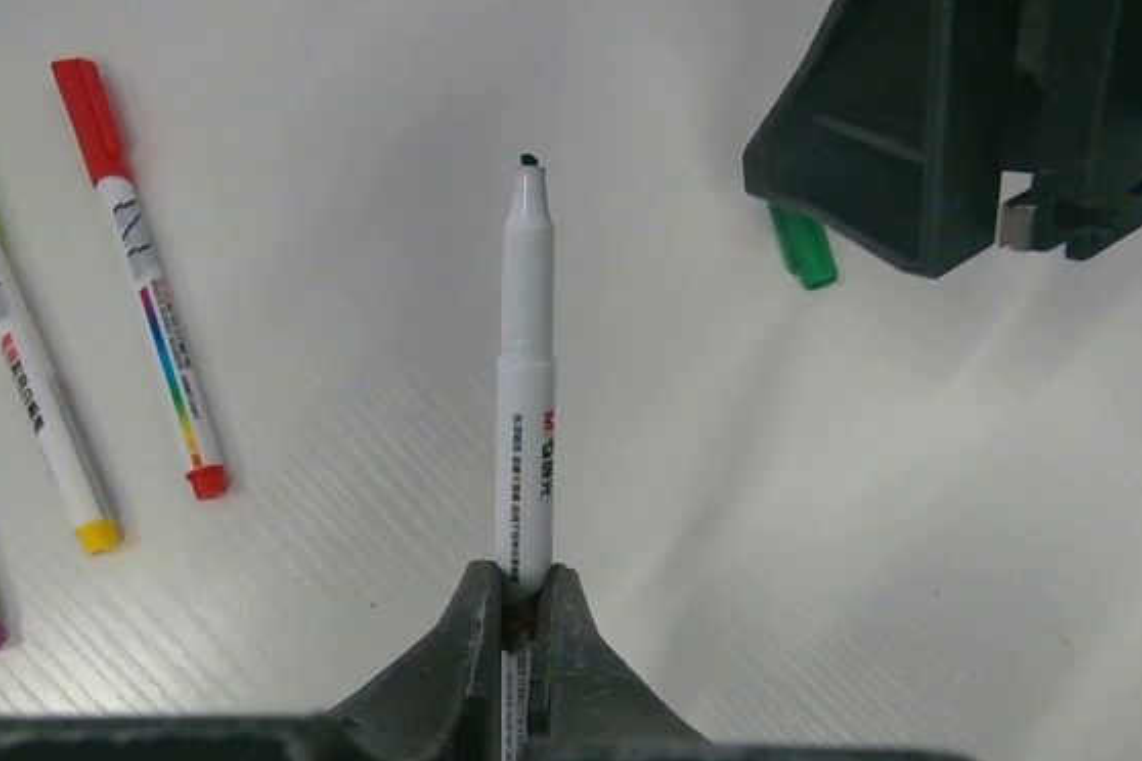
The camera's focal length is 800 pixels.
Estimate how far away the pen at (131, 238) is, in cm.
24.3
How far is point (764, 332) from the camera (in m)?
0.246
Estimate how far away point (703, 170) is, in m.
0.252
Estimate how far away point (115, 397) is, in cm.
23.4
